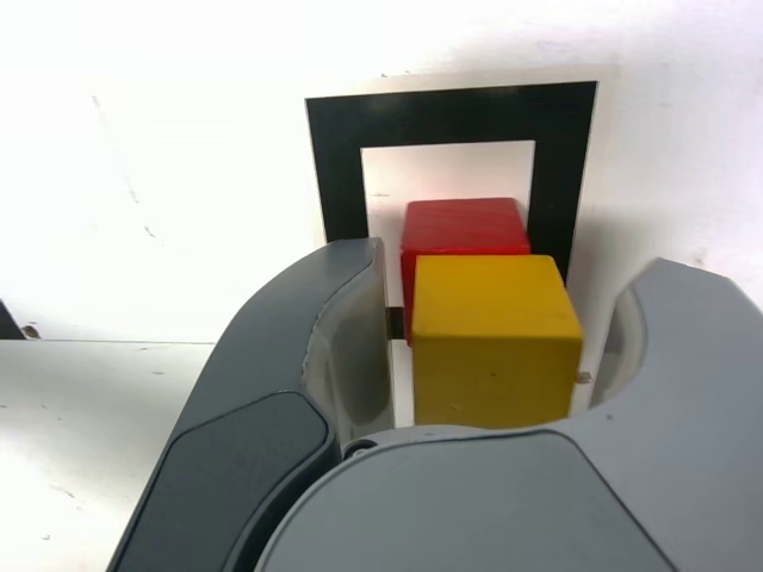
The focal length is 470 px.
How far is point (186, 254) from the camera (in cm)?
20.2
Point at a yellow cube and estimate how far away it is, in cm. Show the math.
Position in the image: (496, 328)
Edges: (413, 341), (581, 341)
Size in the image = 581 - 413 = 168 px
True size ≈ 3.9 cm
Depth = focal length × true size / size in the image = 470 × 3.9 / 168 = 10.9 cm
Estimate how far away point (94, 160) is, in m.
0.183
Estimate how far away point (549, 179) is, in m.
0.168
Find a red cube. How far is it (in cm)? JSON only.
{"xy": [454, 225], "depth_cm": 15.7}
